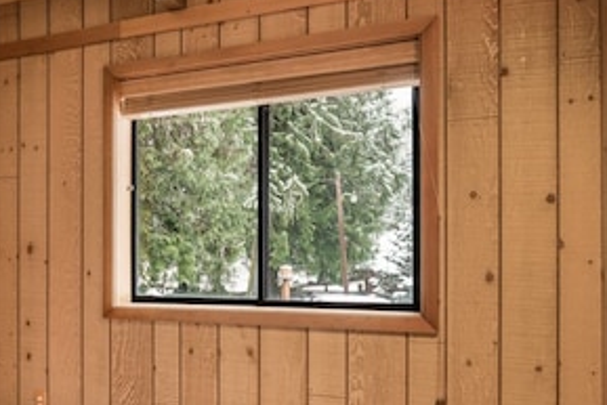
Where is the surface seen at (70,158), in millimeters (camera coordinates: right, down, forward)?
(-1167, -219, 2876)

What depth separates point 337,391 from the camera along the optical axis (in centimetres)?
244

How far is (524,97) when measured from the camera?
2.37 m

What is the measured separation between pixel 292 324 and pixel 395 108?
1.00m

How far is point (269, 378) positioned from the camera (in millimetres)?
2528

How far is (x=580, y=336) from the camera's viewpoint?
226 cm

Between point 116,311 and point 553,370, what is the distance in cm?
183

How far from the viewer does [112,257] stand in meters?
2.77

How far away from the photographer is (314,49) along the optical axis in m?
2.59

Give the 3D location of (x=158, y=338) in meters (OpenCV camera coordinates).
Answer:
(-0.68, 0.64, 2.68)

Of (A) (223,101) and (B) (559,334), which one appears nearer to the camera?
(B) (559,334)

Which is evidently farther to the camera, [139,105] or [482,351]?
[139,105]

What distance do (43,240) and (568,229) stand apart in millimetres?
2313

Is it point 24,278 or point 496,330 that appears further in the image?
point 24,278

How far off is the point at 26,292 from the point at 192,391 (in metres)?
1.03

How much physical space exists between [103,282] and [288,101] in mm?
1210

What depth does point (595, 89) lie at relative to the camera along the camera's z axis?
2.32 meters

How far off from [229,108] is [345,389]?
4.39ft

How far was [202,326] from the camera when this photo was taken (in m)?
2.64

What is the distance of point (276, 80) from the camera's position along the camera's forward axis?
265cm

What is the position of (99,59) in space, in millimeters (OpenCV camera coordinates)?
(-1006, -694, 2885)
